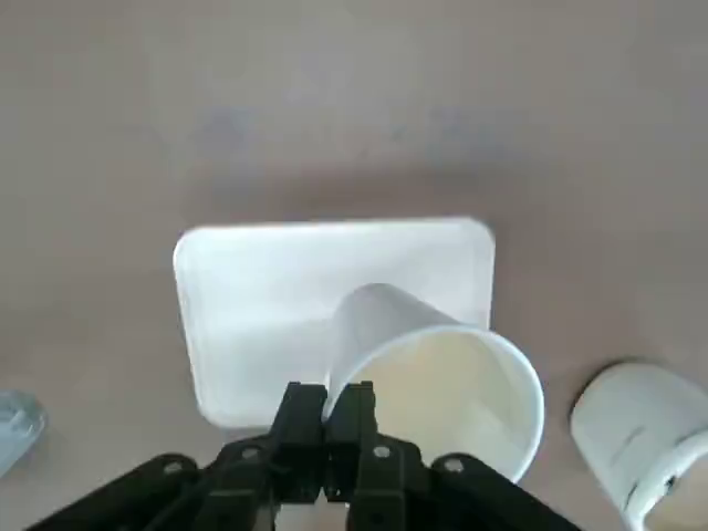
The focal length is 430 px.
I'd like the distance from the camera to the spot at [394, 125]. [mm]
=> The range from the camera to the spot at [394, 125] is 380 millimetres.
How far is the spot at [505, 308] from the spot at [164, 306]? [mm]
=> The spot at [164, 306] lies at a distance from the spot at [505, 308] of about 344 millimetres.
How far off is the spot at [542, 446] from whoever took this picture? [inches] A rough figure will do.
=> The depth of the spot at [542, 446] is 19 inches.
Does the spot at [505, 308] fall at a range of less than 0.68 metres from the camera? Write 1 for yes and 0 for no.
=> 1
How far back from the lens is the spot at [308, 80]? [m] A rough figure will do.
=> The z-distance from the camera to the spot at [308, 80] is 0.37 metres.
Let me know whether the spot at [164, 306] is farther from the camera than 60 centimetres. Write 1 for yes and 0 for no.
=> 0
